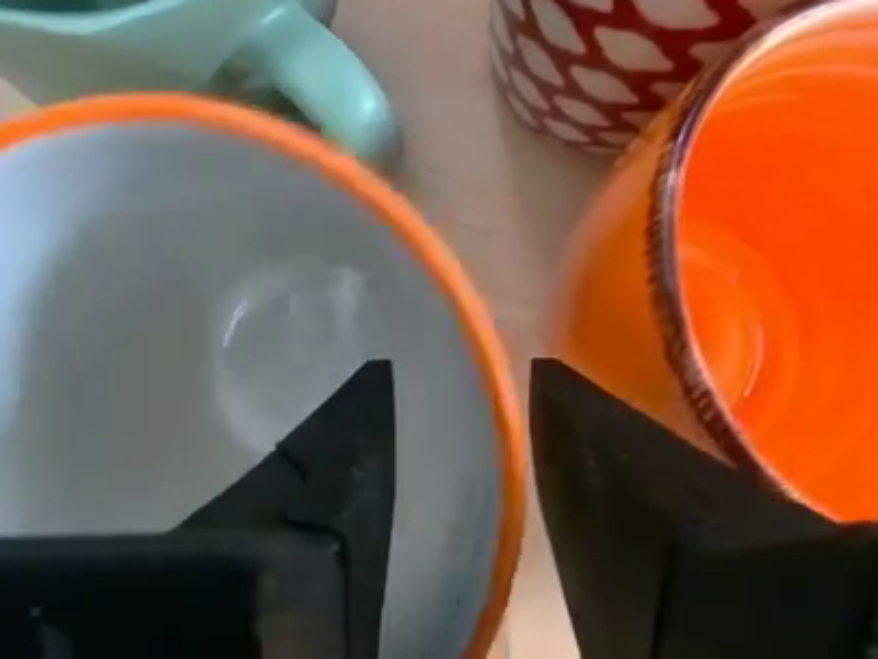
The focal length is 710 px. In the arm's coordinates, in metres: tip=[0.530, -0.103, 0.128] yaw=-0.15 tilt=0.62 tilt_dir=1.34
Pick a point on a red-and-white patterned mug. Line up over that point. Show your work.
Red-and-white patterned mug: at (629, 9)
Spot straight below the gripper: (425, 418)
Gap right in the image ≈ 0.030 m
Gap up in the image ≈ 0.069 m
Image right, in the arm's axes = (cos(yaw), sin(yaw)) = (cos(-0.15), sin(-0.15)) = (0.989, -0.149)
Image up, in the arm's axes = (-sin(yaw), cos(yaw)) = (0.149, 0.989)
Move = gap right · image right + gap up · image up = 0.030 · (0.989, -0.149) + 0.069 · (0.149, 0.989) = (0.040, 0.064) m
Target = tip + move = (0.530, -0.103) + (0.040, 0.064) = (0.570, -0.039) m
Distance to move = √(0.040² + 0.064²) = 0.075 m
Lined up to begin with (within 0.02 m)? 0.075 ≥ 0.02, so no
